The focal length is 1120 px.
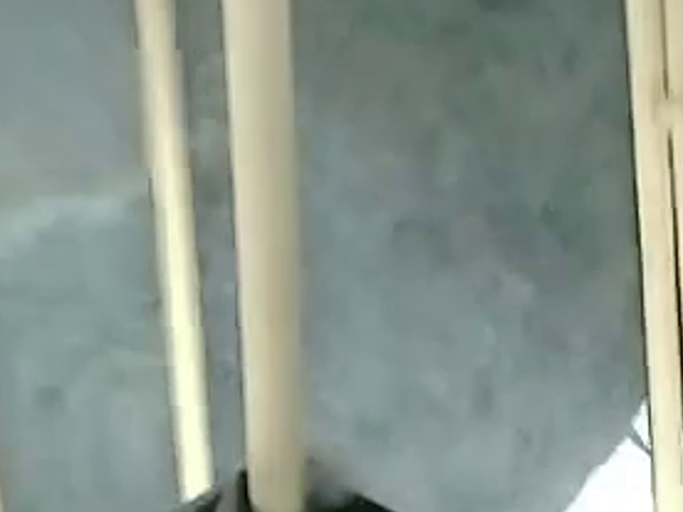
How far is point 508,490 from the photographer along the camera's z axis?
8.06 inches

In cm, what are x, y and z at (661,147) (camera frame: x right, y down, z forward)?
(5.1, -1.7, 18.1)

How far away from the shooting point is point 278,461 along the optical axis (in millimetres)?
127

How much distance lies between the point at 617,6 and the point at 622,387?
2.58 inches

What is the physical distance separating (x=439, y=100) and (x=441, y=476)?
6.9 centimetres

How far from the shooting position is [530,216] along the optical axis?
187mm

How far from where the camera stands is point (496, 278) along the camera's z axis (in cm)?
19.1

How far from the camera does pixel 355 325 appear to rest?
0.19m

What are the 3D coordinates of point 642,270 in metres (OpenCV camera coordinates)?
(0.050, 0.003, 0.189)

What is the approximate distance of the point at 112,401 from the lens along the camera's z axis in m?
0.20

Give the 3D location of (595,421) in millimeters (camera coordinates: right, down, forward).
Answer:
(45, 30, 199)

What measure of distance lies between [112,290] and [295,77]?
0.05m

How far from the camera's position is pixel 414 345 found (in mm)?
195

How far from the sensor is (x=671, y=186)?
18.4cm

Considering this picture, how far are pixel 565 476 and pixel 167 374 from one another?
0.07 meters

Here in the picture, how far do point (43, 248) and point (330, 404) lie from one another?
5.7cm

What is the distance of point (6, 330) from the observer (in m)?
0.20

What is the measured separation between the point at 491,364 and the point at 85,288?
2.82 inches
